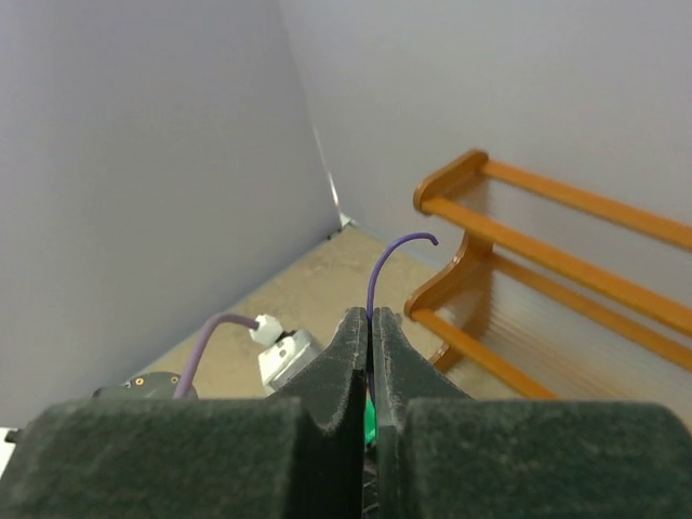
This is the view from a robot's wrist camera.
farther from viewpoint the spot at pixel 121,108 vs the spot at pixel 351,368 = the spot at pixel 121,108
estimated depth of the spot at pixel 95,297 = 76.8 cm
the spot at pixel 502,237 camera distance = 40.8 cm
sensor-to-spot at pixel 188,108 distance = 74.9 cm
